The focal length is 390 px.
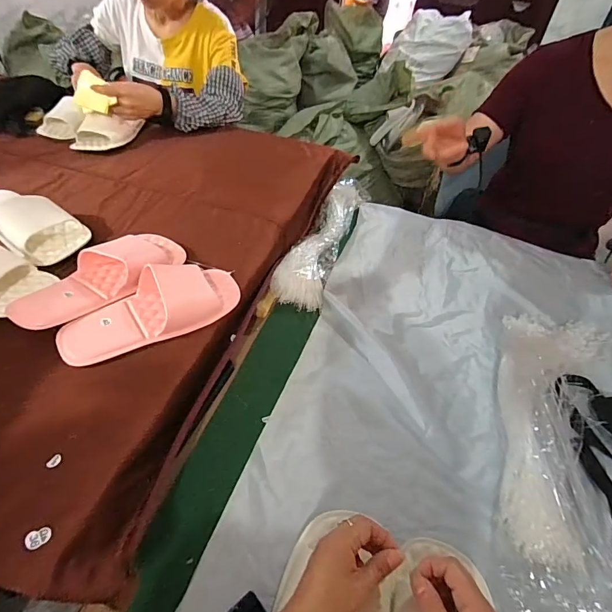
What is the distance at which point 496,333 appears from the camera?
2.400 ft

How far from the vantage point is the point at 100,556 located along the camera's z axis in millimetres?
348

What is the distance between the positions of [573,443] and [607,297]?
42.9 cm

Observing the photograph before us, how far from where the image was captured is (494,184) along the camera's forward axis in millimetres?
1163

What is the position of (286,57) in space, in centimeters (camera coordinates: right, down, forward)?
(-11.3, -145.4, 231.6)

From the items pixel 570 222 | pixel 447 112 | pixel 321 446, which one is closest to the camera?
pixel 321 446

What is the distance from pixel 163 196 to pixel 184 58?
62.0 centimetres

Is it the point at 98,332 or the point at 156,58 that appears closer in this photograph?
the point at 98,332

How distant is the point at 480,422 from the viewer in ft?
1.938

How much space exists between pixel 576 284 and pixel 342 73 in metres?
2.195

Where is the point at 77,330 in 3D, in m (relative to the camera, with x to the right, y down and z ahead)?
(-0.284, 0.030, 0.485)

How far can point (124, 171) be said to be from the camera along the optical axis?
0.805 metres

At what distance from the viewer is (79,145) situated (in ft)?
2.797

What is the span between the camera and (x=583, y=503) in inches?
19.59

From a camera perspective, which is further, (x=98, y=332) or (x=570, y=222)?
(x=570, y=222)

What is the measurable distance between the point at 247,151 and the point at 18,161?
0.471 m

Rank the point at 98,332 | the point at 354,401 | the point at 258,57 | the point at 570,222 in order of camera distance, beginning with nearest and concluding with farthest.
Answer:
the point at 98,332, the point at 354,401, the point at 570,222, the point at 258,57

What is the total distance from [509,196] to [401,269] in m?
0.547

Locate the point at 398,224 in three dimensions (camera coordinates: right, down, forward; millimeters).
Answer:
(220, -195, 944)

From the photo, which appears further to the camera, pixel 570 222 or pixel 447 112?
pixel 447 112

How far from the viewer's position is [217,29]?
1063 millimetres

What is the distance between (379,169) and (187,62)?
1330mm

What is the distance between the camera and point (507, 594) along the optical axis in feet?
1.420
